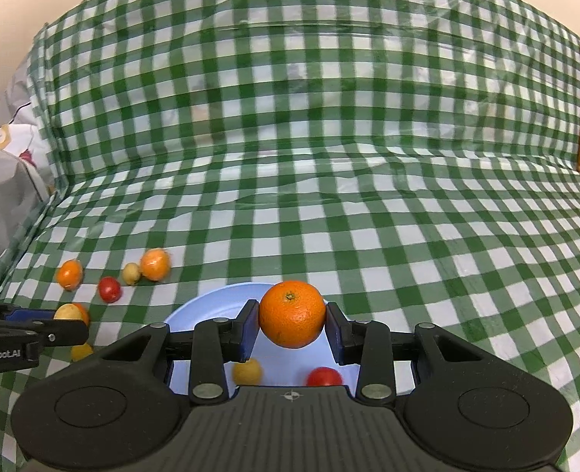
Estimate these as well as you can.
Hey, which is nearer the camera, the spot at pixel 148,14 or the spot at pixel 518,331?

spot at pixel 518,331

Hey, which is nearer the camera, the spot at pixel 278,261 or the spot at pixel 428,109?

spot at pixel 278,261

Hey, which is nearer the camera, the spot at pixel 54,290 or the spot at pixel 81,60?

spot at pixel 54,290

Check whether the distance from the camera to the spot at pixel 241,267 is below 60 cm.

yes

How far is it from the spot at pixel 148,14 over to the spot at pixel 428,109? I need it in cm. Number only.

58.8

